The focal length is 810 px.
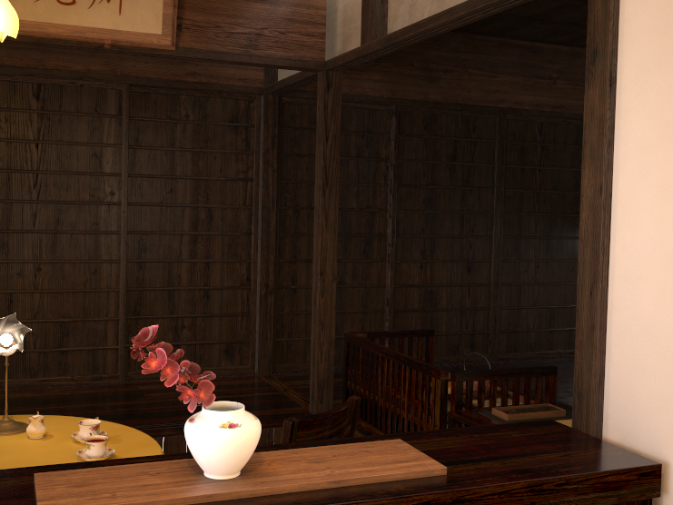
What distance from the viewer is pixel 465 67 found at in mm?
6278

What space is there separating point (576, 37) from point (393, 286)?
2.45 m

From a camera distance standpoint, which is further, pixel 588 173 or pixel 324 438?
pixel 324 438

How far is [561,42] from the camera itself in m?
6.54

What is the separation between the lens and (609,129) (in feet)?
8.07

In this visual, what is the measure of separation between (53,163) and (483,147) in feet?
10.7

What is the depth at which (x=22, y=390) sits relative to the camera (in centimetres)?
513

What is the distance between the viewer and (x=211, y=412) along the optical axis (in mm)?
1945

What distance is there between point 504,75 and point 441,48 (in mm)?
600

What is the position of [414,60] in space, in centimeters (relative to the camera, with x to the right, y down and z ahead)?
(59, -146, 610)

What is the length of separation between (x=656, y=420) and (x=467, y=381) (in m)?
1.33

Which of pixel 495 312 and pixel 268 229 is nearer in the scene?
pixel 268 229

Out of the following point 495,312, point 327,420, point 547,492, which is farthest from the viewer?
point 495,312

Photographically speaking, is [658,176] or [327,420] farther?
[327,420]

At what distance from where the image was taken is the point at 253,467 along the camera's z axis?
206cm

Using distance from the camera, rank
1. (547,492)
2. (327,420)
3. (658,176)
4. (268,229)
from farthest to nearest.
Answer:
(268,229) → (327,420) → (658,176) → (547,492)

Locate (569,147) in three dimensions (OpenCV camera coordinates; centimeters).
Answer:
(194, -88, 673)

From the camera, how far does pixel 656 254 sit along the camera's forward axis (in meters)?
2.31

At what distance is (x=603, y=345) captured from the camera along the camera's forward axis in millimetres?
2498

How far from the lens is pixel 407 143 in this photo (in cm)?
615

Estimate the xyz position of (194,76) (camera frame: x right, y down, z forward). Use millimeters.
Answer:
(-968, -1200, 5471)

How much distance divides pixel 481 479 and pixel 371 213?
4134 millimetres

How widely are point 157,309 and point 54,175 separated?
1.13 meters
